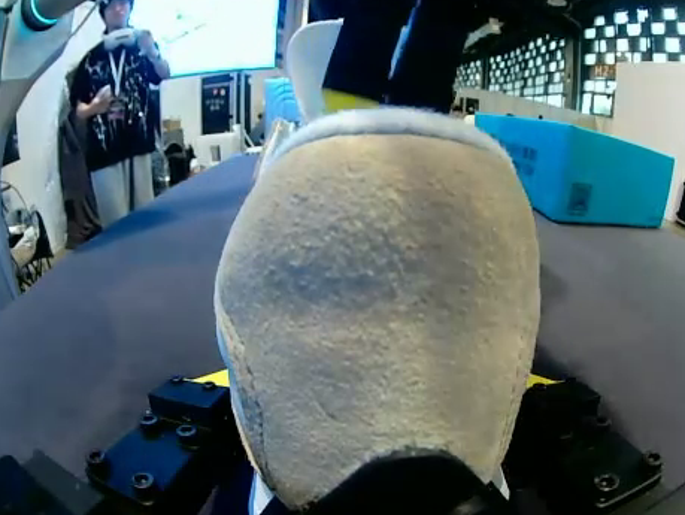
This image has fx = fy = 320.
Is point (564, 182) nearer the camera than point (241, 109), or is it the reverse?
point (564, 182)

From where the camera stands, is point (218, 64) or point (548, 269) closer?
point (548, 269)

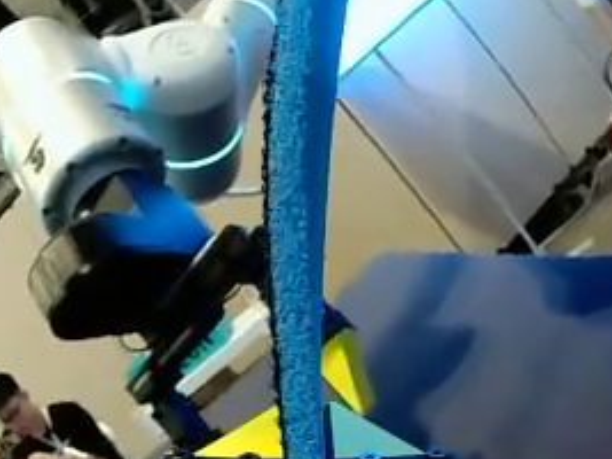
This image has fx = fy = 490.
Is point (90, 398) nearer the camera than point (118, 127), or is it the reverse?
point (118, 127)

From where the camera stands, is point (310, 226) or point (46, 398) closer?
point (310, 226)

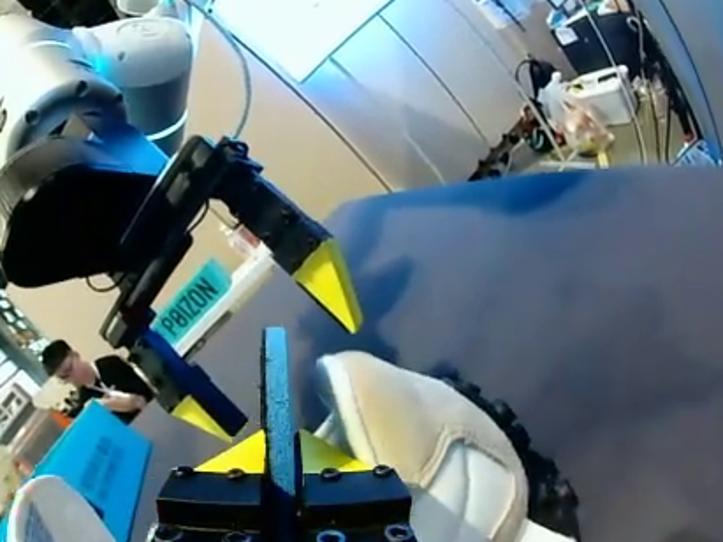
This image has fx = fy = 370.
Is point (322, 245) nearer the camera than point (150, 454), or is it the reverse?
point (322, 245)

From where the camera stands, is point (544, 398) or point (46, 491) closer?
point (46, 491)

